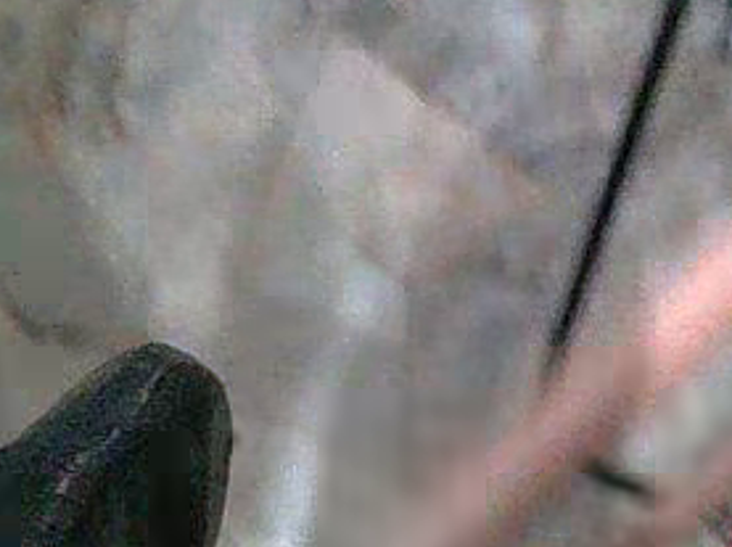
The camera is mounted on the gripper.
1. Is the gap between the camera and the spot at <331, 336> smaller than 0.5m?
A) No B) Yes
A
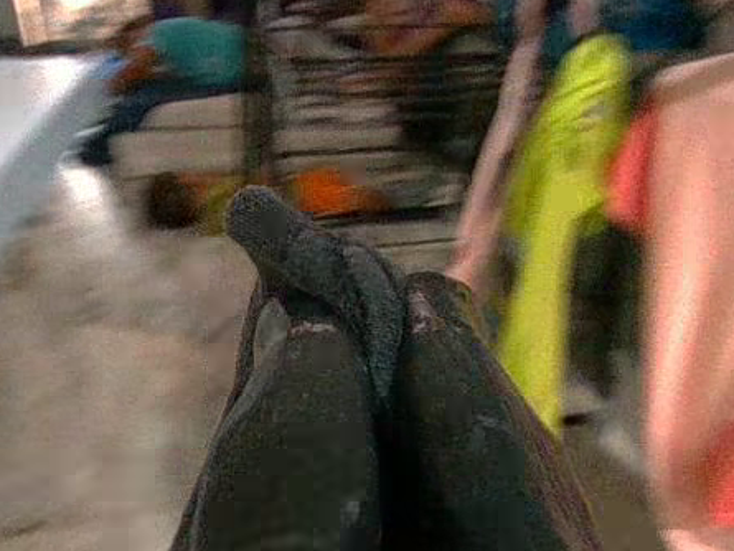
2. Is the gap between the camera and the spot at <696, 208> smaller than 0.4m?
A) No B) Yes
A
